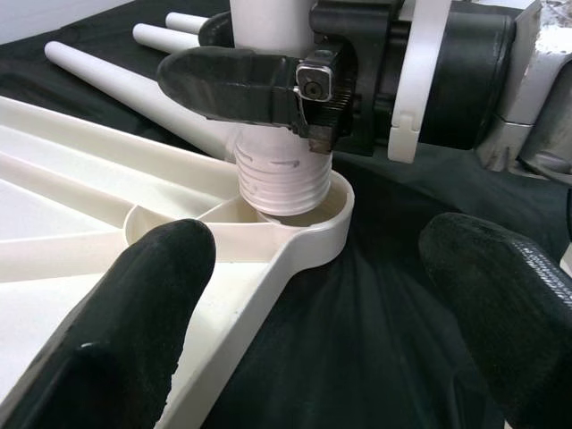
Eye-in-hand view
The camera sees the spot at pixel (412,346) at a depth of 0.182 m.
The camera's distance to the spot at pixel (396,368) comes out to 0.175 m.
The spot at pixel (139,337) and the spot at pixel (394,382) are 0.146 m apart.
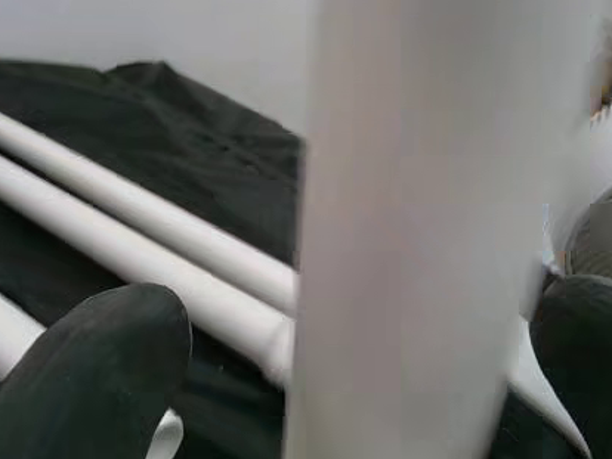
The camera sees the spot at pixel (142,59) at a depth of 0.831 m.
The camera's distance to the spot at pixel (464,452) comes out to 0.079 m.
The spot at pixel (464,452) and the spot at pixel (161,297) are 0.050 m apart.
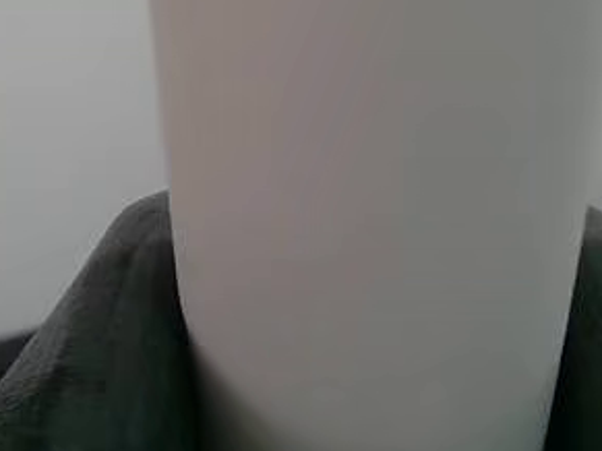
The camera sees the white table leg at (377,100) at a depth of 0.053 m.
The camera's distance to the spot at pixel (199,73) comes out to 0.057 m.
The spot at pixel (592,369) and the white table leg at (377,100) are 0.027 m apart.
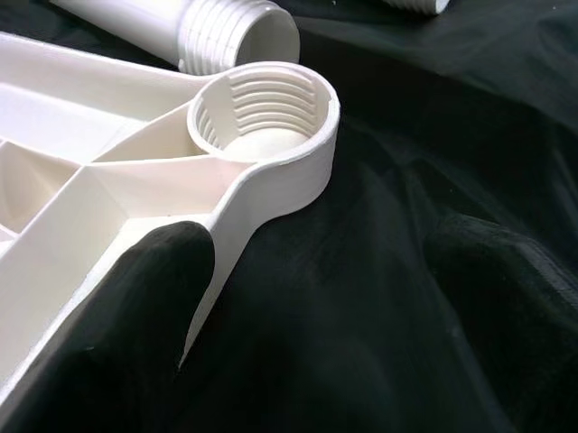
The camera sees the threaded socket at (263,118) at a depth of 0.180 m.
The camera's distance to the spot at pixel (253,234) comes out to 0.153 m.
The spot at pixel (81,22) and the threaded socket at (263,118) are 0.193 m apart.
